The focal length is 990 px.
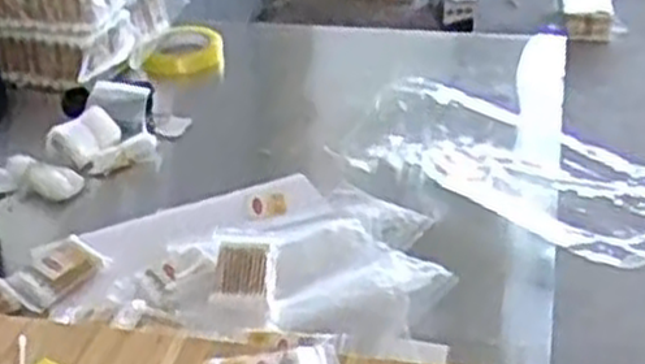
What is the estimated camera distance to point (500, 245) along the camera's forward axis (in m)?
1.03

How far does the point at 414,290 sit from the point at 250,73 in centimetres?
59.8

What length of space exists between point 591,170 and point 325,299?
0.36 meters

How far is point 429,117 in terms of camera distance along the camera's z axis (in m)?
1.22

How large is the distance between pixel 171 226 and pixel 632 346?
0.93 meters

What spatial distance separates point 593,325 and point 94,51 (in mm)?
938

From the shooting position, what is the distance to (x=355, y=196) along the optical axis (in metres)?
1.13

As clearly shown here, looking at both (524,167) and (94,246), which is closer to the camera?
(94,246)

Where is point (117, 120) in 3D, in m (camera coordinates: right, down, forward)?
(-0.262, -0.079, 1.267)

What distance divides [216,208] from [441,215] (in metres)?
0.25

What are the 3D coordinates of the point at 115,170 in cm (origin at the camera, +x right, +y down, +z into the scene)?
(-25.4, -1.3, 120.8)

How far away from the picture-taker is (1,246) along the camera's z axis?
115.7cm

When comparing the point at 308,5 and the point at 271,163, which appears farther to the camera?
the point at 308,5

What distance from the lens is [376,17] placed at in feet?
9.01

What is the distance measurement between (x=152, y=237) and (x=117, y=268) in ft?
0.18

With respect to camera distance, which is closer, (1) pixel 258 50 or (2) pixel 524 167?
(2) pixel 524 167

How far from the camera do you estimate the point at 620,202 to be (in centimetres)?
108.0

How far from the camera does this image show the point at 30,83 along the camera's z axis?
4.600ft

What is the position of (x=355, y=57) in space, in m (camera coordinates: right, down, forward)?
(0.048, -0.180, 1.444)

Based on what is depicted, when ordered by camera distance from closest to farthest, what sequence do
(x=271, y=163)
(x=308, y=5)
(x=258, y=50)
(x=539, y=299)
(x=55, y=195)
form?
1. (x=539, y=299)
2. (x=55, y=195)
3. (x=271, y=163)
4. (x=258, y=50)
5. (x=308, y=5)

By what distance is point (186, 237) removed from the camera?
3.379 feet

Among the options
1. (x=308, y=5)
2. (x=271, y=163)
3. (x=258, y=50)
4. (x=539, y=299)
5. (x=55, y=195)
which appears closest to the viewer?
(x=539, y=299)

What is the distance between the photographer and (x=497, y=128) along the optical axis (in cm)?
120.7
